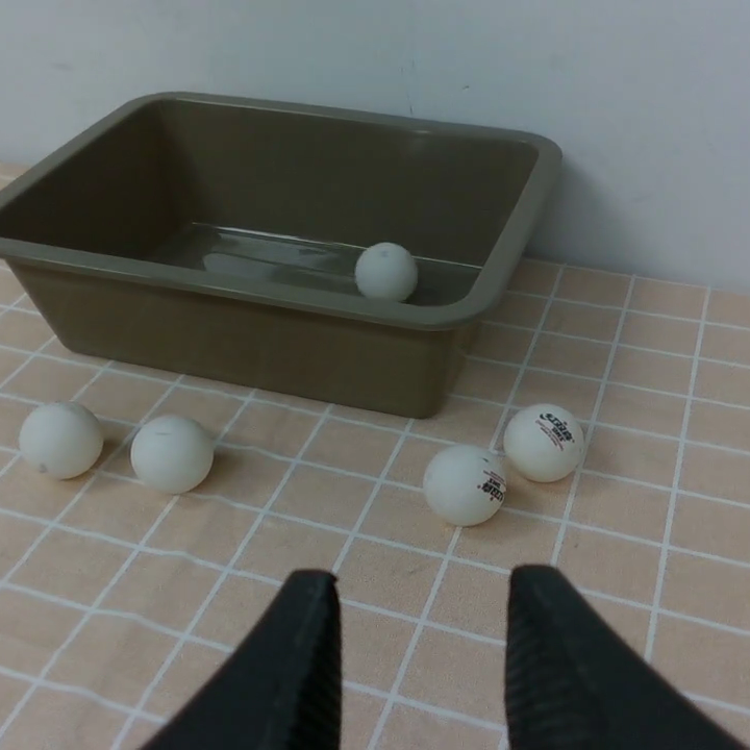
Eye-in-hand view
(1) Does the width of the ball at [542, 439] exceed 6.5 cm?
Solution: No
